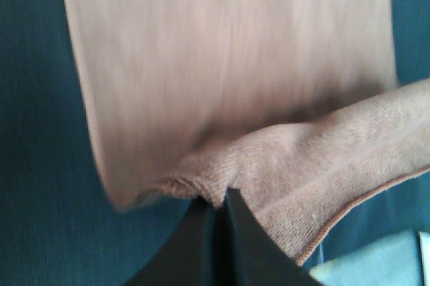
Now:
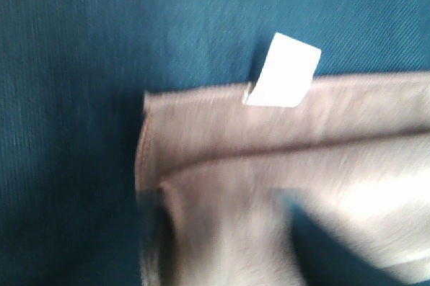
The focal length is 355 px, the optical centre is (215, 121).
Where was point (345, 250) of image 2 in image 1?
on the gripper
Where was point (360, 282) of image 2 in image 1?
on the gripper
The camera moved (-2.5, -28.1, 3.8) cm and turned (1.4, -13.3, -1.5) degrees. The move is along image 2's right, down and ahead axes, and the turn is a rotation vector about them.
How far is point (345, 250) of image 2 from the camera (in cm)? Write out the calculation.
In image 1: it moves with the camera, so can't triangulate
Depth ≈ 9.8 cm
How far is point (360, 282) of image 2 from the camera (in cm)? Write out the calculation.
In image 1: it moves with the camera, so can't triangulate
Depth ≈ 8.8 cm
